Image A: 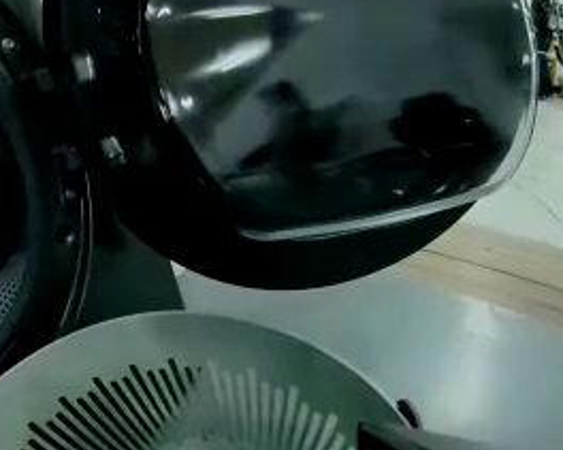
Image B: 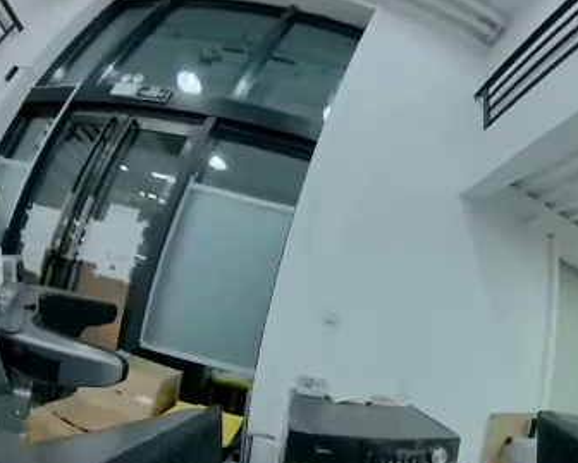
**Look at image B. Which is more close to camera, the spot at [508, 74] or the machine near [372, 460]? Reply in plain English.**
Going with the machine near [372, 460].

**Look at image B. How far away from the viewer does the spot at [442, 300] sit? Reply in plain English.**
The depth is 149 centimeters.

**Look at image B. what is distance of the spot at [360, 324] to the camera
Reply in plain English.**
Approximately 145 centimeters.

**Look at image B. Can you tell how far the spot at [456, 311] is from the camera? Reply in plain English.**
It's 146 centimeters away.

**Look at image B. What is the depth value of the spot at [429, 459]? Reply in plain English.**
About 52 centimeters.

